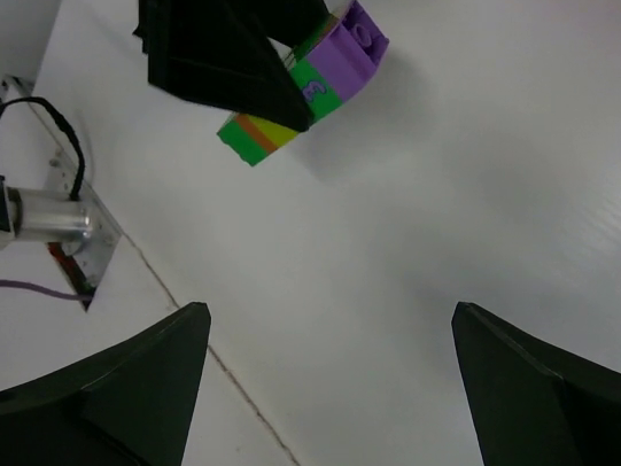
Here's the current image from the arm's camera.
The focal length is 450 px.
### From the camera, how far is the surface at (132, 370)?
9.4 centimeters

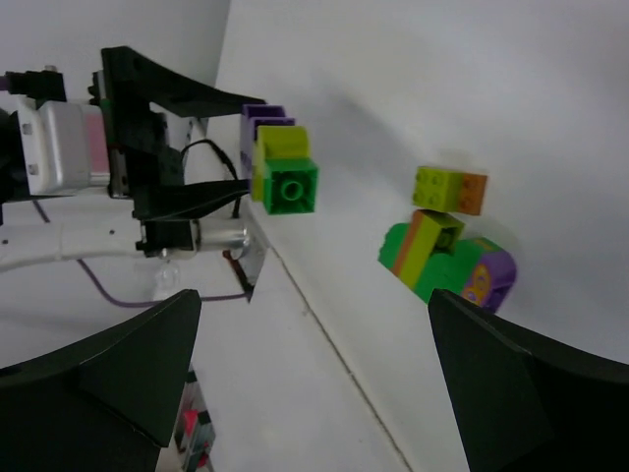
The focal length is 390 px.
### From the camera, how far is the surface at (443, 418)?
34.5 centimeters

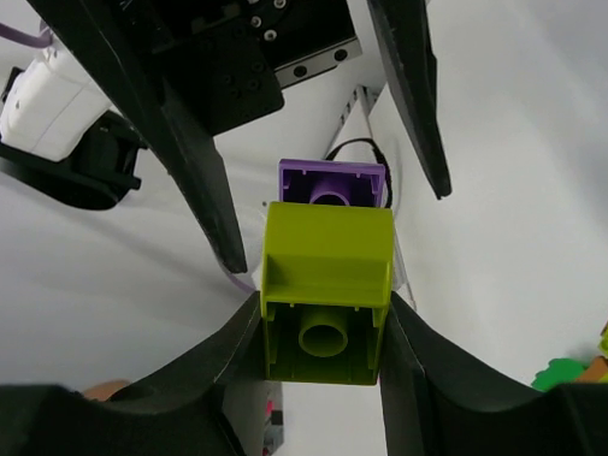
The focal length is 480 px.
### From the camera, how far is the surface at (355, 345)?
13.3 centimeters

